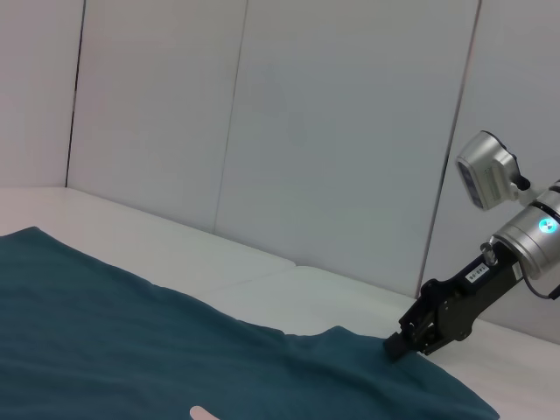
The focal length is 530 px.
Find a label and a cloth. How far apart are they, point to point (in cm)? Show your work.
Label: at (481, 269), depth ≈ 51.5 cm
Cloth: at (100, 343), depth ≈ 47.5 cm
Difference across the image ≈ 35.8 cm
Depth difference = 51.5 − 47.5 = 4.0 cm
Straight-line distance = √(difference across the image² + depth difference²) = √(35.8² + 4.0²) = 36.0 cm
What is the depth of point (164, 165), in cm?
103.4
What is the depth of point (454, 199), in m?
0.768
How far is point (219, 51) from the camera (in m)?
0.954
